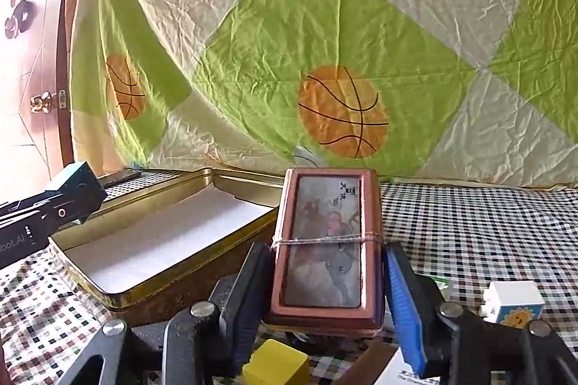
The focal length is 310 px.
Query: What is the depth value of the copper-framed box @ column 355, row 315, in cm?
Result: The camera is 9.3 centimetres from the copper-framed box @ column 355, row 315.
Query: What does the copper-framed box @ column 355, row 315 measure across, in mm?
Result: 40 millimetres wide.
